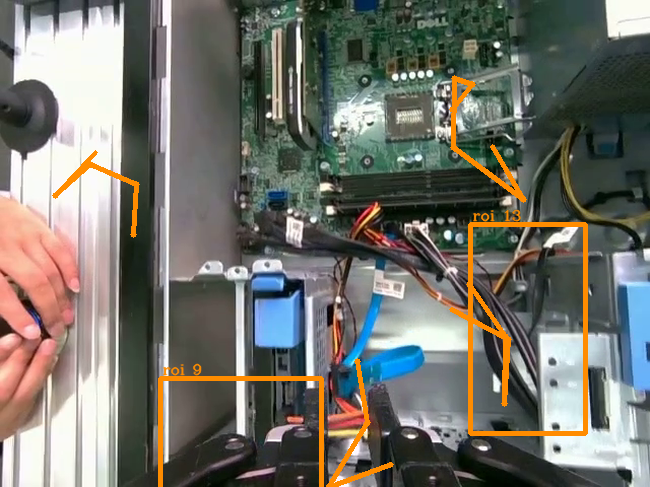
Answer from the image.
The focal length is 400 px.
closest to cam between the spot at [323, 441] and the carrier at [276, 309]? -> The spot at [323, 441].
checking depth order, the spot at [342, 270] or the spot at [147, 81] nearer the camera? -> The spot at [147, 81].
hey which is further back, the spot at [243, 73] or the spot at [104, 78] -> The spot at [104, 78].
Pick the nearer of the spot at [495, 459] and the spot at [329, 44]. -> The spot at [495, 459].
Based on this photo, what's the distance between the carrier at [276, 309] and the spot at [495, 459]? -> 0.139 m.
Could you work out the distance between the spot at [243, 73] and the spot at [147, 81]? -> 0.171 m.
